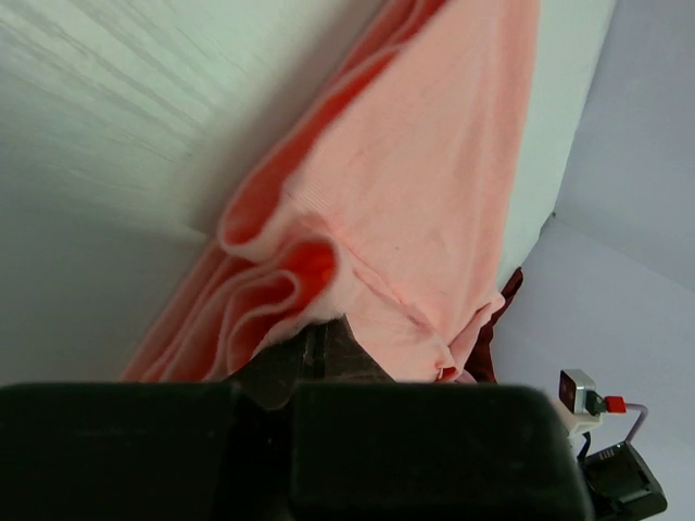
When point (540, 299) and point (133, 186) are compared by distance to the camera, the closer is point (133, 186).
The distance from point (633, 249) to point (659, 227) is 16.0 cm.
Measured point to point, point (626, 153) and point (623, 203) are 14.9 cm apart.
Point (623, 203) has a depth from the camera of 61.4 cm.
